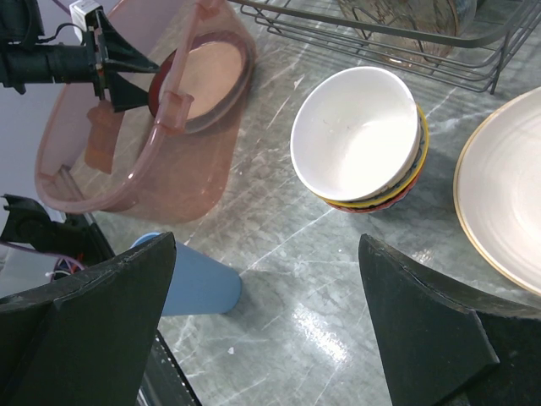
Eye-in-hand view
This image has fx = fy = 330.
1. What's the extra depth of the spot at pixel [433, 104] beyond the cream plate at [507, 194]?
80 millimeters
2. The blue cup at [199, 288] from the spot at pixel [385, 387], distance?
207 millimeters
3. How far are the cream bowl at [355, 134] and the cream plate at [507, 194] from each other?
146 millimeters
